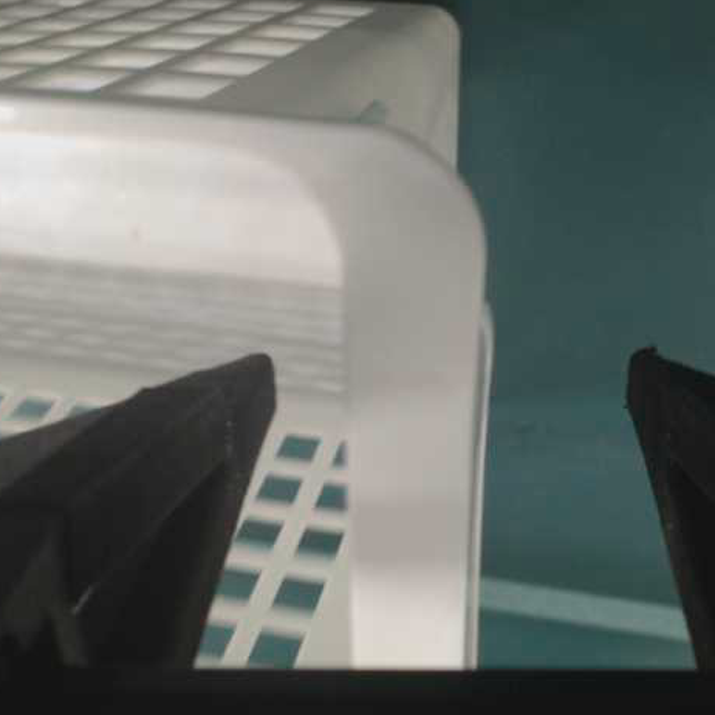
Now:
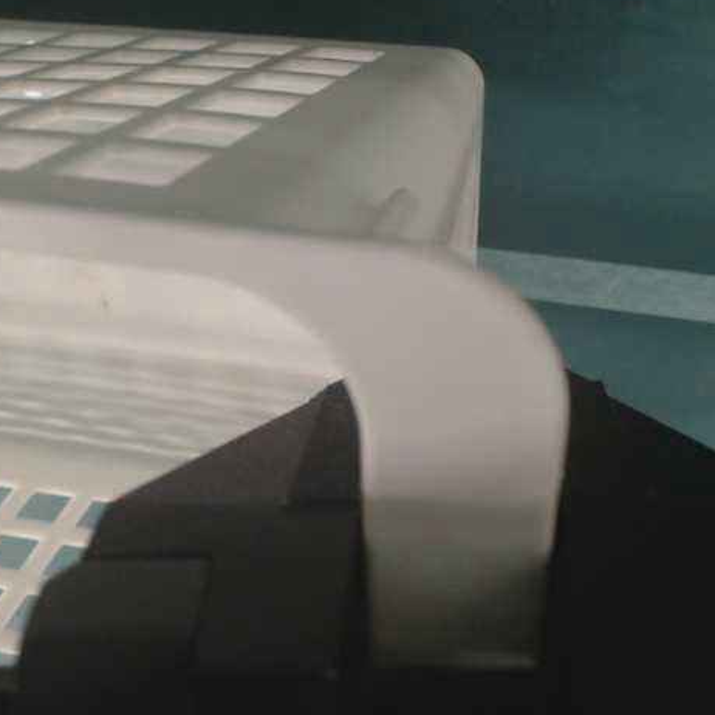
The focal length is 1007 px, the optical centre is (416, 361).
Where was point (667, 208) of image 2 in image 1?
[560, 552]
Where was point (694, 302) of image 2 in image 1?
[587, 610]
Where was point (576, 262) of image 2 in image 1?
[497, 583]
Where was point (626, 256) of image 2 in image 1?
[533, 580]
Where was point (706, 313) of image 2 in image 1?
[597, 617]
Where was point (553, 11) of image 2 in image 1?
hidden
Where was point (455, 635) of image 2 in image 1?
out of view
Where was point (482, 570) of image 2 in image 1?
out of view
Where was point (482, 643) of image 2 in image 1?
out of view
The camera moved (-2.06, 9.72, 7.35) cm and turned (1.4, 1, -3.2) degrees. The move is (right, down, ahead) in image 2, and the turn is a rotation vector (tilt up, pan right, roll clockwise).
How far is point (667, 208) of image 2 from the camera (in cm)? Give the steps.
In image 1: (560, 552)
Lens distortion: small
With the camera's turn undone = (560, 552) rotated by (-1.4, -1, 3.2) degrees = (531, 584)
Parallax in y = 584 - 208 = 376 px
Pixels from centre = 584 - 361 = 223 px
Depth = (focal length · move down - pixels from centre · move ahead) / parallax = (1007 · 9.72 - 223 · 7.35) / 376 = (9788.04 - 1639.05) / 376 = 8148.99 / 376 = 21.7 cm
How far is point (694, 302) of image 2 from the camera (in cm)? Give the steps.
In image 1: (587, 610)
Lens distortion: small
With the camera's turn undone = (587, 610) rotated by (-1.4, -1, 3.2) degrees = (555, 644)
Parallax in y = 644 - 302 = 342 px
Pixels from centre = 644 - 361 = 283 px
Depth = (focal length · move down - pixels from centre · move ahead) / parallax = (1007 · 9.72 - 283 · 7.35) / 342 = (9788.04 - 2080.05) / 342 = 7707.99 / 342 = 22.5 cm
